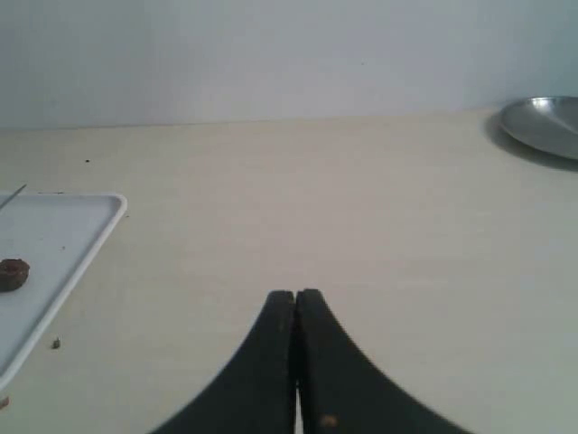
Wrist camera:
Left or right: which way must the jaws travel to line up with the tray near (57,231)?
left
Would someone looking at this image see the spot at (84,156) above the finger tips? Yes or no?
yes
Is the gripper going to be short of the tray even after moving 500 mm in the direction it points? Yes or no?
no
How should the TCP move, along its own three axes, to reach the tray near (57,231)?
236 mm left / 119 mm down / 326 mm forward
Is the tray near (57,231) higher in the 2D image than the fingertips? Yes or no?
yes
